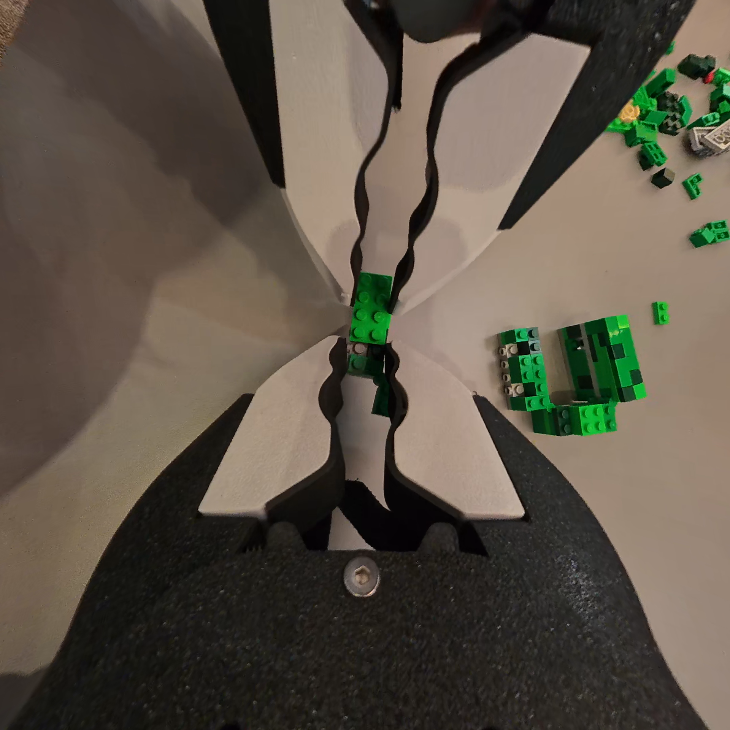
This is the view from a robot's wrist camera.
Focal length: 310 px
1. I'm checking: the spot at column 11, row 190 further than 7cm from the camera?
yes
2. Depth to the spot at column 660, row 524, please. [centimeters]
20.5cm.
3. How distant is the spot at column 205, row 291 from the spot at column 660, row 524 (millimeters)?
I'd say 320mm.
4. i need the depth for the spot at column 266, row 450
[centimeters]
The spot at column 266, row 450 sits about 7.6cm away.
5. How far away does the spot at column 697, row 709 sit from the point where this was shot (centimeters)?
I'd estimate 19.8cm.
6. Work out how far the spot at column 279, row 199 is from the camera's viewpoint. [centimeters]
17.2cm from the camera.
